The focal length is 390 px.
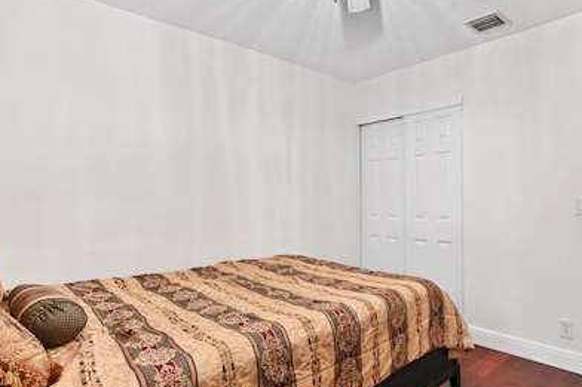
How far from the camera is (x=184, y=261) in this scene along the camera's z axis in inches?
125

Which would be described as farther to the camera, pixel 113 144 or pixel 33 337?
pixel 113 144

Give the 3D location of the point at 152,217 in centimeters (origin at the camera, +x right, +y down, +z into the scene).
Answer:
(-100, 18, 304)

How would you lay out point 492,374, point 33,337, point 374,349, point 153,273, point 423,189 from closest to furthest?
point 33,337 → point 374,349 → point 492,374 → point 153,273 → point 423,189

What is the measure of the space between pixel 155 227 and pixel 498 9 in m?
2.90

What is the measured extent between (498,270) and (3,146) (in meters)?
3.49

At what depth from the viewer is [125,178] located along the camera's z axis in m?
2.95

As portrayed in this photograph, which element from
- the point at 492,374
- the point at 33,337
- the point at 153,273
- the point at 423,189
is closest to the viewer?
the point at 33,337

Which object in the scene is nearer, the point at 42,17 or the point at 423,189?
the point at 42,17

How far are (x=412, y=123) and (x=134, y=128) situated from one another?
2414 mm

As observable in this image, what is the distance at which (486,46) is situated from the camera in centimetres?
304

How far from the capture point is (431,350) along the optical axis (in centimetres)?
204

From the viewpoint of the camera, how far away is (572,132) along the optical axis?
2.51m

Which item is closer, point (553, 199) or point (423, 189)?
point (553, 199)

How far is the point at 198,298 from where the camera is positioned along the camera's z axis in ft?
6.87

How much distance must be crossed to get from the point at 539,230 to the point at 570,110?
2.94 feet

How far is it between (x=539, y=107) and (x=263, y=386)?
271cm

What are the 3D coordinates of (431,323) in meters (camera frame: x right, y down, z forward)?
(0.79, 0.73, 2.04)

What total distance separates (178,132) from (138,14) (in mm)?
862

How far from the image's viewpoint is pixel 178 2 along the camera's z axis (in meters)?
2.78

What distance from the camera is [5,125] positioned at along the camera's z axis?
2579 mm

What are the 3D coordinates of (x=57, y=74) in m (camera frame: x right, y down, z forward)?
(-1.45, -0.75, 2.73)

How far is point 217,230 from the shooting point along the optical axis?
333cm
